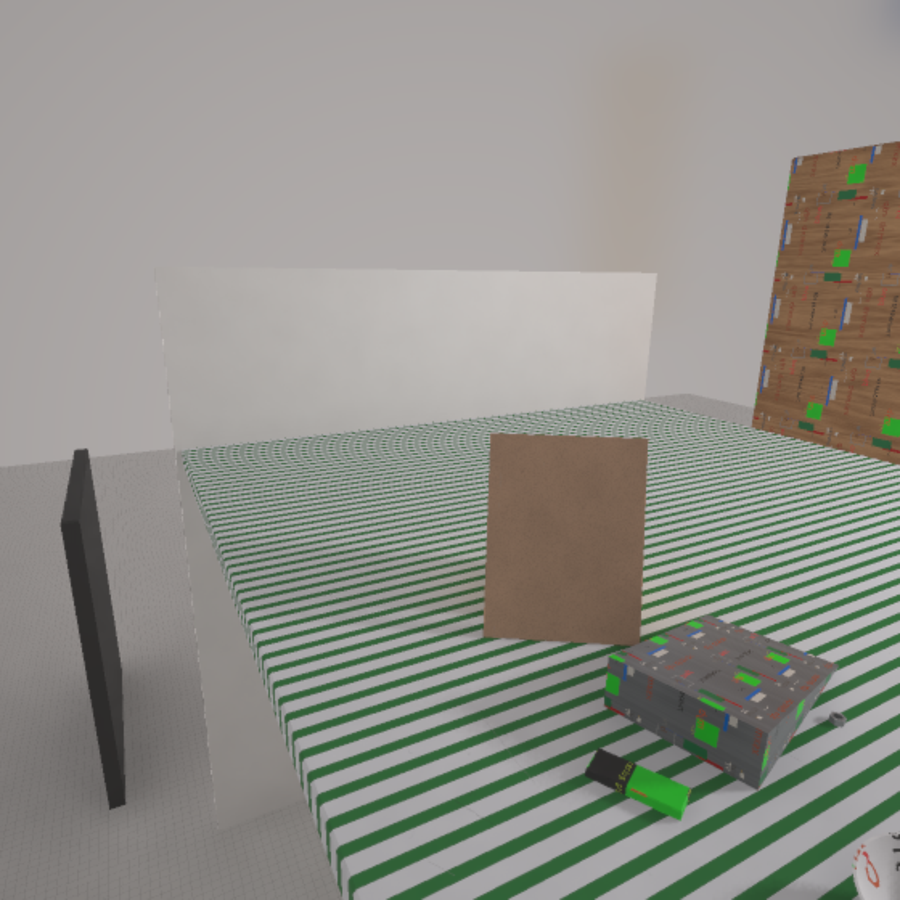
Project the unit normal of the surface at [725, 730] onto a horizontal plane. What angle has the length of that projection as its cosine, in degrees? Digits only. 0
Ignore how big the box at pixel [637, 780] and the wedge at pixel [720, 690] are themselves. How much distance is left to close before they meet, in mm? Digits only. 36
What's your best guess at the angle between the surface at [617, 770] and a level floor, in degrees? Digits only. 1
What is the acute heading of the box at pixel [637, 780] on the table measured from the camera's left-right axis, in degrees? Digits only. 34
